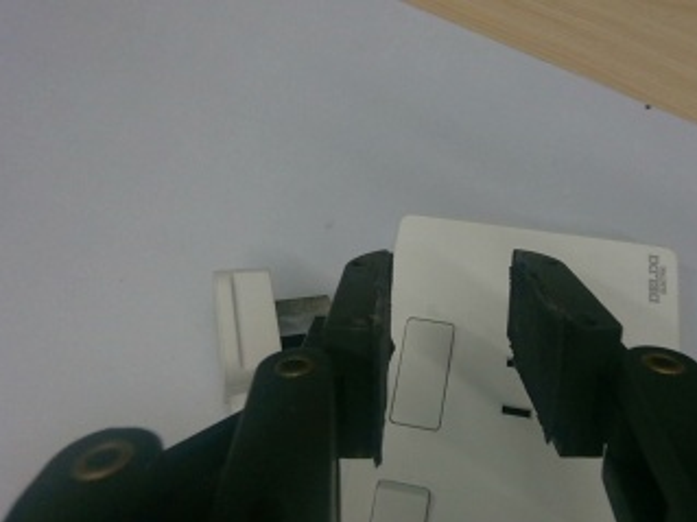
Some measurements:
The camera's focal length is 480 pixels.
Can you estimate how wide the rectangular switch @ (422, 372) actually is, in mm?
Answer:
13 millimetres
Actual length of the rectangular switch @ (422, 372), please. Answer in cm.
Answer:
2.9 centimetres
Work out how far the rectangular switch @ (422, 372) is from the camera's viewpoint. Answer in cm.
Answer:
13.1 centimetres
